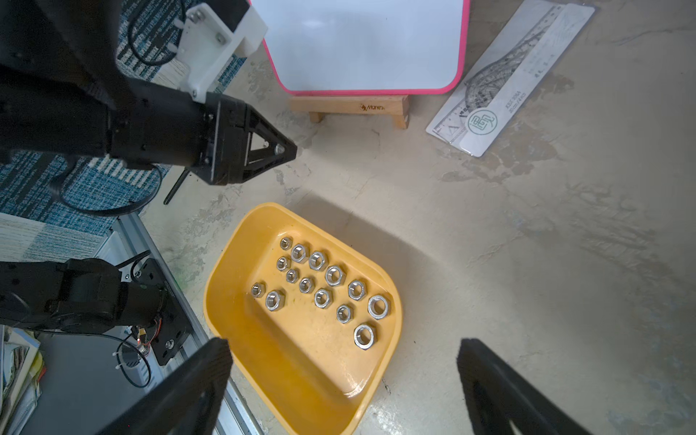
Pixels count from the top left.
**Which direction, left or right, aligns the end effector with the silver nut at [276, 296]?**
left

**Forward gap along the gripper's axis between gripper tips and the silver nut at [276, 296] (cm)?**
20

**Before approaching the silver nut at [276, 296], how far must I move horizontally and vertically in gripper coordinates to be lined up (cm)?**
left 10; down 17

